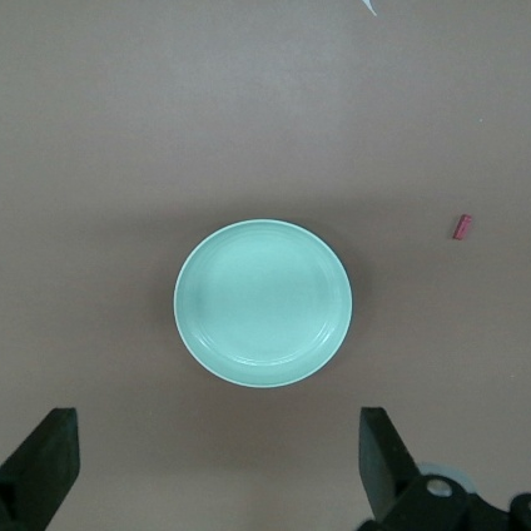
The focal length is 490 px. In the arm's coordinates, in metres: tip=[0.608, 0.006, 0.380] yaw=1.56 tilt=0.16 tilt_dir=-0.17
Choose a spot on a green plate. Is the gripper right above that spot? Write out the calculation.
Green plate: pixel (262, 301)
Spot straight below the gripper: (249, 208)
Gap right in the image ≈ 0.013 m
Gap up in the image ≈ -0.108 m
Image right, in the arm's axes = (cos(yaw), sin(yaw)) = (cos(1.56), sin(1.56)) = (0.011, 1.000)
Image up, in the arm's axes = (-sin(yaw), cos(yaw)) = (-1.000, 0.011)
Move = gap right × image right + gap up × image up = 0.013 × (0.011, 1.000) + (-0.108) × (-1.000, 0.011) = (0.108, 0.012) m
New position = tip + move = (0.608, 0.006) + (0.108, 0.012) = (0.716, 0.018) m
Length of the move = √(0.108² + 0.012²) = 0.109 m
Lined up (within 0.02 m)? 0.109 ≥ 0.02, so no
